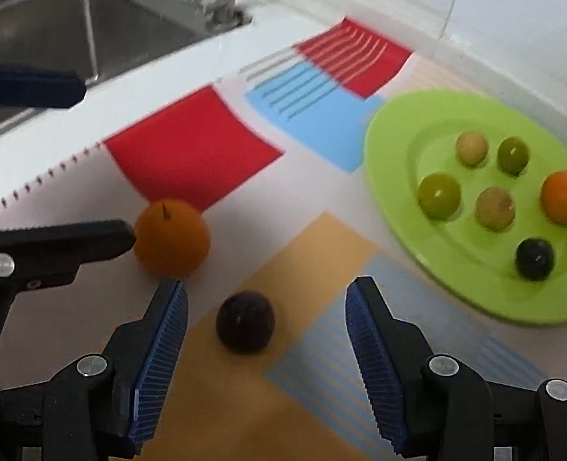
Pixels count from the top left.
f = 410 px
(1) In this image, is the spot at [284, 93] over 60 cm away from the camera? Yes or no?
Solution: no
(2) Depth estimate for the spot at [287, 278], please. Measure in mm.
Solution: That's 222 mm.
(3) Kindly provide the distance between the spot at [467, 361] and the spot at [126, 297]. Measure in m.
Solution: Somewhere around 0.185 m.
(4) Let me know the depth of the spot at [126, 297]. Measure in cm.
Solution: 20.1 cm.
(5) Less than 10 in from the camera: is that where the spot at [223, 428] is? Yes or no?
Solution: yes
